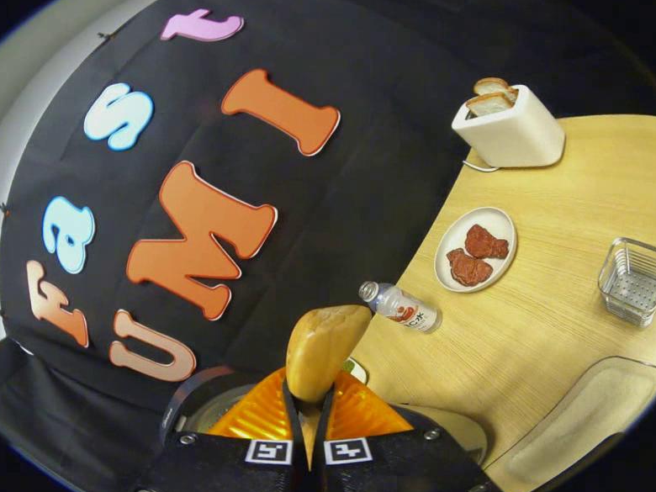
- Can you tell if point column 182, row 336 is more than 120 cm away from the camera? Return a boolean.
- False
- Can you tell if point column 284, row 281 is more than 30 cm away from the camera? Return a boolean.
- True
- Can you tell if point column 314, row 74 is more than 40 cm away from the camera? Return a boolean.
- True
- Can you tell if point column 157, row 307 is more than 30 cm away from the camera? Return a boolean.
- True
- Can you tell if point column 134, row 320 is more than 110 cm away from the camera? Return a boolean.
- False
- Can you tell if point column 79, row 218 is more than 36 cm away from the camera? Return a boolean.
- True
